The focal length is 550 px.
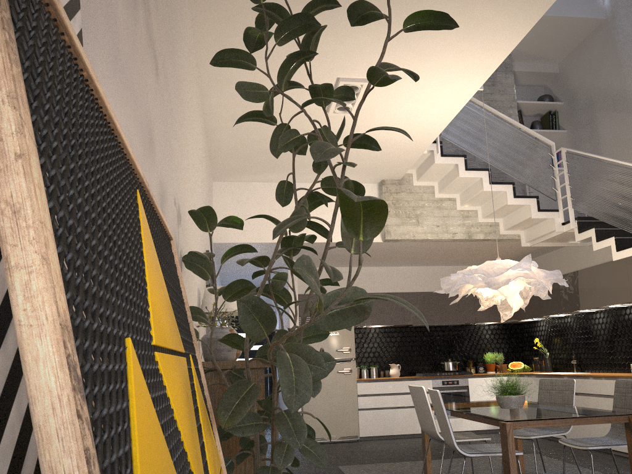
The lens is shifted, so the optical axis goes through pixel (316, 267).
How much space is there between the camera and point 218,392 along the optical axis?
263 centimetres

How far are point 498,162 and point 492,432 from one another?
4263 millimetres

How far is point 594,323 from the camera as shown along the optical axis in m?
7.45

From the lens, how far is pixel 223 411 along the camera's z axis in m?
1.64

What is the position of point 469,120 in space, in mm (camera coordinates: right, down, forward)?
(1878, -1793, 6664)

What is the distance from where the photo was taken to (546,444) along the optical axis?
7167mm

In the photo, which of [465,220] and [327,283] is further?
[465,220]

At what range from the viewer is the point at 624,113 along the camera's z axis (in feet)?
22.5

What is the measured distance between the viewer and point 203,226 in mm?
2867

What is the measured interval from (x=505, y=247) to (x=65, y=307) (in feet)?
26.8

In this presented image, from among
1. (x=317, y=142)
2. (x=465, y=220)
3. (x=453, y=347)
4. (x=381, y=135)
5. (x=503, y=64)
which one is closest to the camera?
(x=317, y=142)

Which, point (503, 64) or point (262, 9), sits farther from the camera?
point (503, 64)

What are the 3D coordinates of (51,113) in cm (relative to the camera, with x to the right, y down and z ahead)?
(-26, -15, 54)

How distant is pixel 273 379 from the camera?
1800mm

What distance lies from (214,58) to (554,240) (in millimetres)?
6365

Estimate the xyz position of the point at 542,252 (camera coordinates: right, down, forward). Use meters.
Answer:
(3.53, -0.22, 8.54)

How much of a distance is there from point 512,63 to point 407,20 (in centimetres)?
717

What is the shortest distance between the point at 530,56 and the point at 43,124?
876 centimetres

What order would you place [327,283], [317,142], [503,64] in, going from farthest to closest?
[503,64] → [327,283] → [317,142]

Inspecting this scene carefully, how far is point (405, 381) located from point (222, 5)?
20.3ft

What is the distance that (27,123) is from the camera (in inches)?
16.0

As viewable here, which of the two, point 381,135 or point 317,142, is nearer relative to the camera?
point 317,142

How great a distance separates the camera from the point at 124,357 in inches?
24.4
